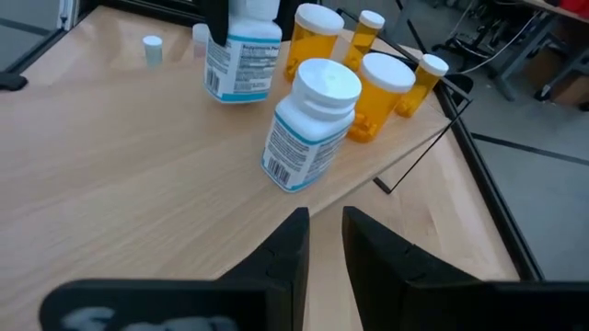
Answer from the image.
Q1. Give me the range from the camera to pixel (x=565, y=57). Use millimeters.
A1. Approx. 2806 mm

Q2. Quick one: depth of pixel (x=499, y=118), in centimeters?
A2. Approx. 246.2 cm

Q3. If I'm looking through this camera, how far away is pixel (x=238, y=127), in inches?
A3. Approx. 9.6 in

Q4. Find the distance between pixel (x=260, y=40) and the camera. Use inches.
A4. Approx. 8.4 in

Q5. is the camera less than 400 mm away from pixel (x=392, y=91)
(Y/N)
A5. Y

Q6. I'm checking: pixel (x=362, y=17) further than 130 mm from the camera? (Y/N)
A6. Y

